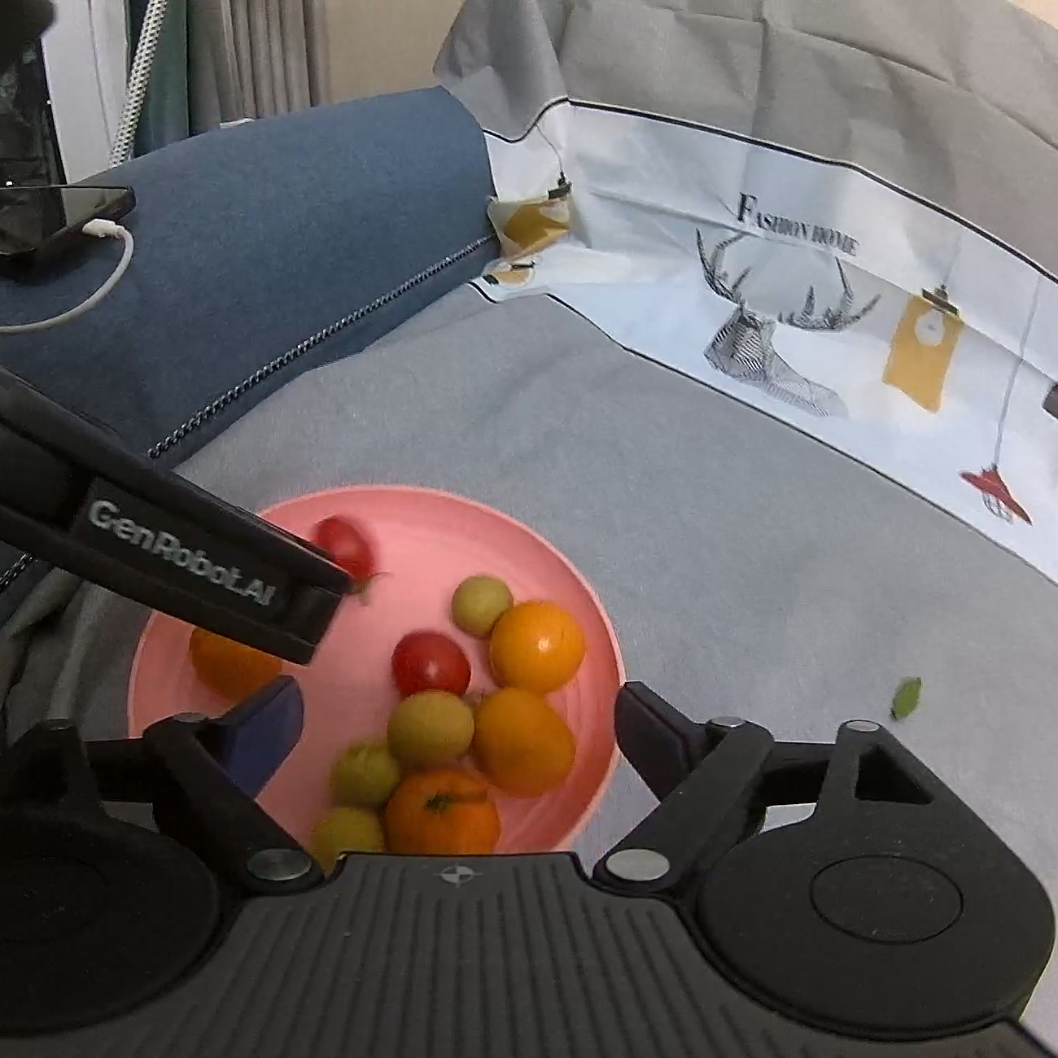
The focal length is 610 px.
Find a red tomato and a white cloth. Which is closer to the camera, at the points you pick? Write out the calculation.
Red tomato: pixel (430, 664), depth ≈ 23.0 cm
White cloth: pixel (831, 325), depth ≈ 44.5 cm
Compare the depths: 23.0 < 44.5
Answer: red tomato
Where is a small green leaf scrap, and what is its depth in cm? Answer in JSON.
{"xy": [906, 697], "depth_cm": 24.5}
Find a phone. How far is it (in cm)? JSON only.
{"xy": [27, 216], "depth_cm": 21.7}
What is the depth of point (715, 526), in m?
0.322
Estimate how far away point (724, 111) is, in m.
0.407
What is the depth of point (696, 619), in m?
0.280
